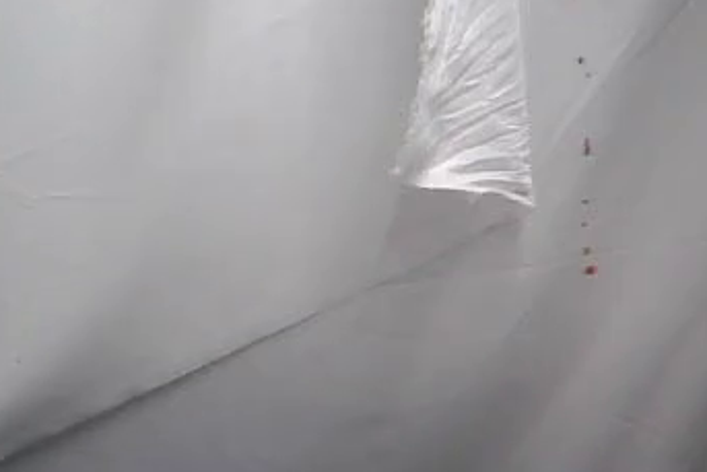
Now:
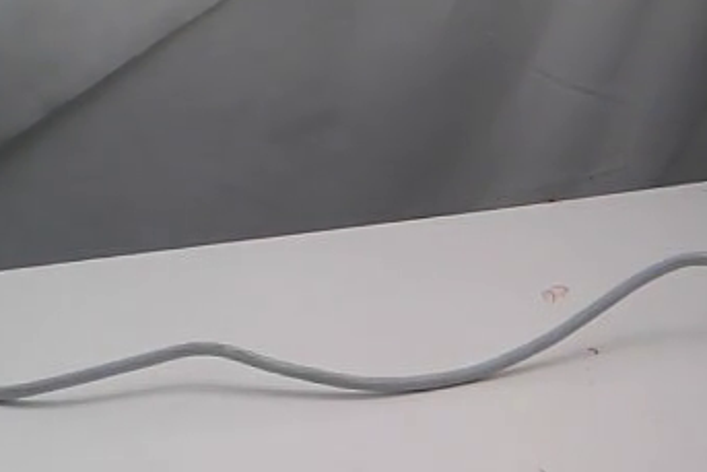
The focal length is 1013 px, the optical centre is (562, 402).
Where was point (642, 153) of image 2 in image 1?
[660, 471]
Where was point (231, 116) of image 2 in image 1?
[294, 412]
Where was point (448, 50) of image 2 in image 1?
[495, 372]
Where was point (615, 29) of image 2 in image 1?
[645, 367]
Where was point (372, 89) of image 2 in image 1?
[423, 399]
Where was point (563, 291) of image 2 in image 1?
out of view
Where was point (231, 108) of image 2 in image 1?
[295, 406]
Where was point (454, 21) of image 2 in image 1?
[503, 349]
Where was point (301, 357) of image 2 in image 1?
out of view
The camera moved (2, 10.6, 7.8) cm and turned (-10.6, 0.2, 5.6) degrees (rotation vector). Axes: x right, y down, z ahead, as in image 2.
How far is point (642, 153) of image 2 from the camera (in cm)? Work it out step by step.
Same point in image 1: (660, 471)
Lens distortion: small
Corrected for the turn = (660, 471) rotated by (10.6, -0.2, -5.6) degrees = (654, 273)
Disparity in y = 273 - 153 = 120 px
Pixels from centre = 273 - 402 = -129 px
Depth = (focal length · move down - pixels from centre · move ahead) / disparity = (1013 · 10.6 - (-129) · 7.8) / 120 = (10737.8 - (-1006.2)) / 120 = 11744 / 120 = 97.9 cm
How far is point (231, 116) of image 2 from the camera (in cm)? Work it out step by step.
Same point in image 1: (294, 412)
Lens distortion: small
Corrected for the turn = (294, 412) rotated by (10.6, -0.2, -5.6) degrees = (280, 250)
Disparity in y = 250 - 116 = 134 px
Pixels from centre = 250 - 402 = -152 px
Depth = (focal length · move down - pixels from centre · move ahead) / disparity = (1013 · 10.6 - (-152) · 7.8) / 134 = (10737.8 - (-1185.6)) / 134 = 11923.4 / 134 = 89.0 cm
